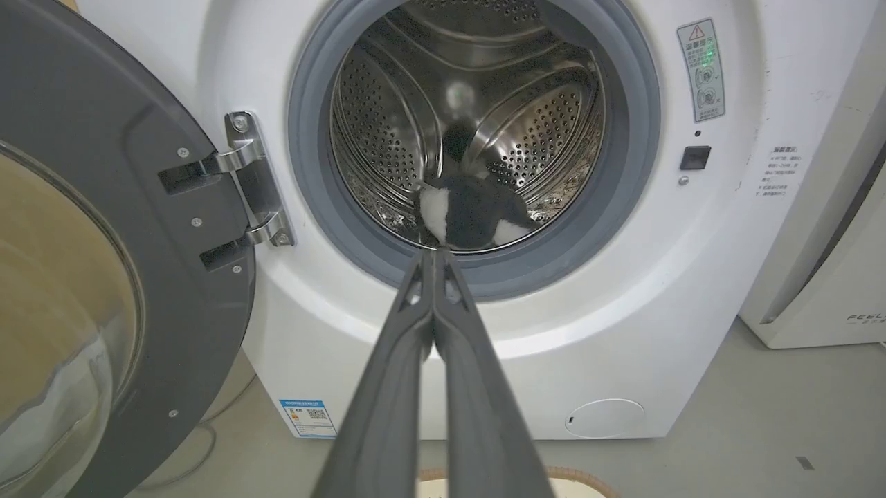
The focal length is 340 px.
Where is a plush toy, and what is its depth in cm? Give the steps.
Location: (470, 214)
Edges: (424, 224), (493, 176)
Apparent span = √((493 − 424)² + (224 − 176)²) = 84 px
Actual span ≈ 11.2 cm
Depth = focal length × actual span ÷ apparent span = 340 × 11.2 ÷ 84 = 45.3 cm
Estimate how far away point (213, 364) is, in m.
0.328
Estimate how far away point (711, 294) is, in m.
0.360
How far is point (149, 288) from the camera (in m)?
0.270
